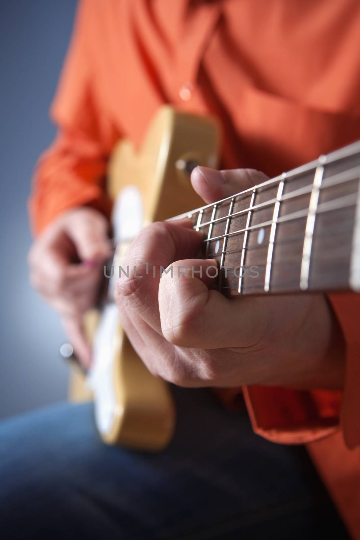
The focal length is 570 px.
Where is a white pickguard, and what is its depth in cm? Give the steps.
Location: (109, 317)
Opposite edges: (98, 429), (130, 185)
Apparent size = sqrt((130 - 98)**2 + (429 - 185)**2) = 246 px
Physical size ~ 24.1 cm
Depth = focal length * physical size / apparent size = 570 * 24.1 / 246 = 55.8 cm
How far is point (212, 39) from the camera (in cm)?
55.1
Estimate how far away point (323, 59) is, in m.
0.488
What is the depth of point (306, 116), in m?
0.488
